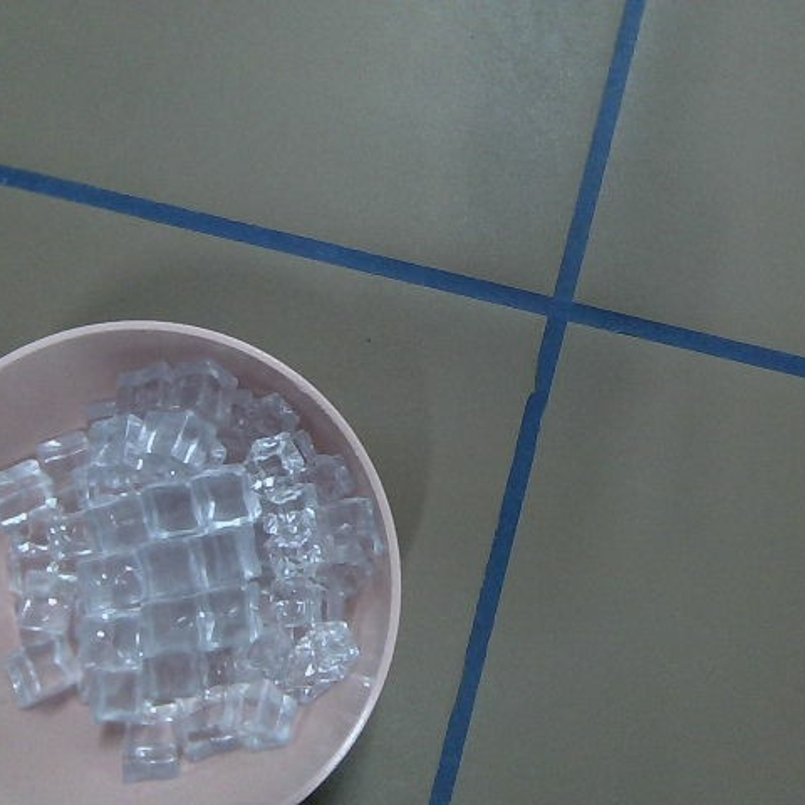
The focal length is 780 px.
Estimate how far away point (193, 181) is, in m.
0.396
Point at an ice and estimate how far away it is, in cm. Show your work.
Position in the image: (44, 669)
Opposite edges: (12, 682), (74, 656)
Size in the image = sqrt((74 - 12)^2 + (682 - 656)^2) = 67 px
True size ≈ 2.9 cm
Depth = focal length * true size / size in the image = 780 * 2.9 / 67 = 33.8 cm
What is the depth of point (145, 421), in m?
0.327
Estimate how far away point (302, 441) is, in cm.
33.9
